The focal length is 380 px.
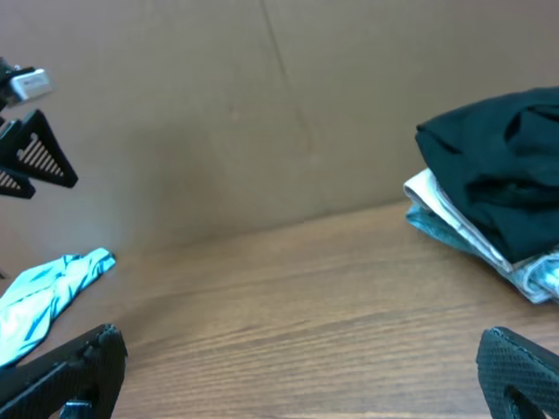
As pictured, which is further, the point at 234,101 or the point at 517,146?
the point at 234,101

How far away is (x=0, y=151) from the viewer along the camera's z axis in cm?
34.4

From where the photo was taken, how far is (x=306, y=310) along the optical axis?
1.514ft

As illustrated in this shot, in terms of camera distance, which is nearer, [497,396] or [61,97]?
[497,396]

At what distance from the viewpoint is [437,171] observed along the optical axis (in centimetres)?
40.3

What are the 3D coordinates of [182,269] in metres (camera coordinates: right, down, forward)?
(-0.170, 0.106, 0.677)

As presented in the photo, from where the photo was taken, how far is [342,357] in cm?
37.5

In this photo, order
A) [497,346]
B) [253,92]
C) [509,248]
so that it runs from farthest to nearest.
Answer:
[253,92] → [509,248] → [497,346]

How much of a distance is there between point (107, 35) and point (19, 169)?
0.302m

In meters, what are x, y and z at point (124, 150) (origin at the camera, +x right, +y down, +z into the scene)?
(-0.270, -0.103, 0.673)

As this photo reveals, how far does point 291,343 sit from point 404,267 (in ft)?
0.559

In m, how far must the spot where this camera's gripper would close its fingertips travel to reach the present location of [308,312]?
0.374

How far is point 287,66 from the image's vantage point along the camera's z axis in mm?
543

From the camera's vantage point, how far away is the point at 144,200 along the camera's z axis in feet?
2.383

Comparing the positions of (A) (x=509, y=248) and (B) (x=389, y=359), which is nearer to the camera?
(A) (x=509, y=248)

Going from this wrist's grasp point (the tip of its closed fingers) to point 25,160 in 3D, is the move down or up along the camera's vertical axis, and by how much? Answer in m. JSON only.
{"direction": "up", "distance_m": 0.081}

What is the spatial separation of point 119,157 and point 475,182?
582 mm

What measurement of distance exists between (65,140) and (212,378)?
0.511m

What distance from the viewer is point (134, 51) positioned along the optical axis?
57.1 cm

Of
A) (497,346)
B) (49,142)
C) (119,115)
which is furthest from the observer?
(119,115)

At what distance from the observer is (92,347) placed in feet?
0.273

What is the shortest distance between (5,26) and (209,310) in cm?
52.4

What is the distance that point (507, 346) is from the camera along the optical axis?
80 mm

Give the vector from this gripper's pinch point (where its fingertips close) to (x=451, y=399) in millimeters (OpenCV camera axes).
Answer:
(134, 120, 202)

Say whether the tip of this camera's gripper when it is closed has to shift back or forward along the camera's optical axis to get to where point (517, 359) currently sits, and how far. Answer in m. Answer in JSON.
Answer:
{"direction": "back", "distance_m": 0.019}

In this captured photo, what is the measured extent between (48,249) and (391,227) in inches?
29.42

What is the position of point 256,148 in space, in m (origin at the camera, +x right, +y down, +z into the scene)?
(-0.036, -0.100, 0.623)
